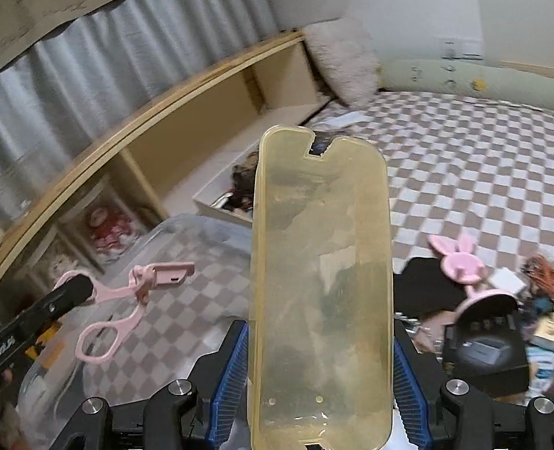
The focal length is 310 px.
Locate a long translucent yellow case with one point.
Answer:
(320, 285)

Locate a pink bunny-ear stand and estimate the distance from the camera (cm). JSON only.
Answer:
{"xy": [463, 260], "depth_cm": 41.3}

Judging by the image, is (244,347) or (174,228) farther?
(174,228)

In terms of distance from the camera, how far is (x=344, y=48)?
919 millimetres

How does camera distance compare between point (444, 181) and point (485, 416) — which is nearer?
point (485, 416)

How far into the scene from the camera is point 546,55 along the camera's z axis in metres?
0.643

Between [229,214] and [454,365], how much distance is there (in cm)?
44.6

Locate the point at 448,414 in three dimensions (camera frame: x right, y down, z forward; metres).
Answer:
(0.043, 0.049, 0.059)

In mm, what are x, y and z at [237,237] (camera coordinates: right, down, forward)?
(-48, 15, 375)

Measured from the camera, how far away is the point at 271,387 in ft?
0.365

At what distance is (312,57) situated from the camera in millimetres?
958

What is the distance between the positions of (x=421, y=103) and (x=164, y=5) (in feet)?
3.142

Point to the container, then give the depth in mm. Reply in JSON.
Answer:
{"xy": [195, 230], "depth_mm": 429}

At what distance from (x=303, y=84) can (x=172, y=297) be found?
84.4cm

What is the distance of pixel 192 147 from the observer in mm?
999

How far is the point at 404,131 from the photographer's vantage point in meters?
0.809

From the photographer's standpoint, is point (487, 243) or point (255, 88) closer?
point (487, 243)

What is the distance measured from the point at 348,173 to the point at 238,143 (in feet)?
3.203

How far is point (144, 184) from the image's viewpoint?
64.7 cm

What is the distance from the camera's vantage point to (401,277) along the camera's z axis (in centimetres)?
41.7
